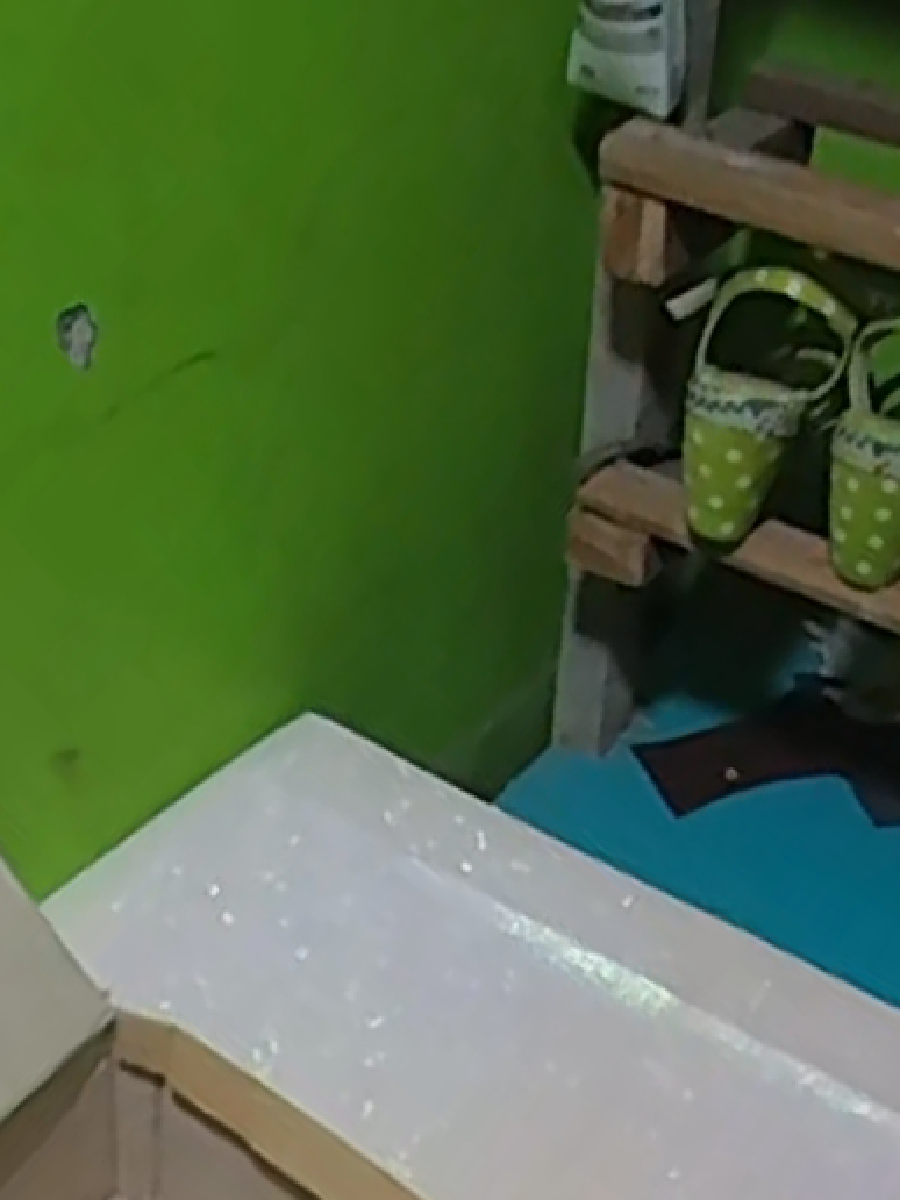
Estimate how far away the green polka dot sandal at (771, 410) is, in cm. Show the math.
Edges: (806, 274), (700, 544)
Real size ≈ 15.1 cm
Apparent size = √((806 - 700)² + (544 - 274)²) = 290 px
Focal length ≈ 1660 px
Distance = focal length · real size / apparent size = 1660 · 15.1 / 290 = 86.4 cm
